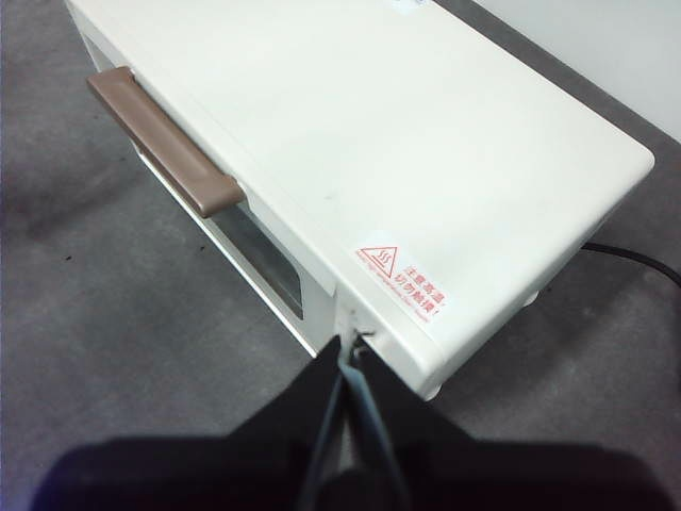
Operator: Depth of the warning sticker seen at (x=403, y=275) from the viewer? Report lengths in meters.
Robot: approx. 0.232 m
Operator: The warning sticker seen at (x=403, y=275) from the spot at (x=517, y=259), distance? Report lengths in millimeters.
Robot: approx. 59 mm
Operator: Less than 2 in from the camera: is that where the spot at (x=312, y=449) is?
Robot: no
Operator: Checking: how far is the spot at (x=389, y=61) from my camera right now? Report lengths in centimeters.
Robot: approx. 30.4 cm
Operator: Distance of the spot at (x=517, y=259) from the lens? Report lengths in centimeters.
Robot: approx. 24.1 cm
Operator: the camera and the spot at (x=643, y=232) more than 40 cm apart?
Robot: yes
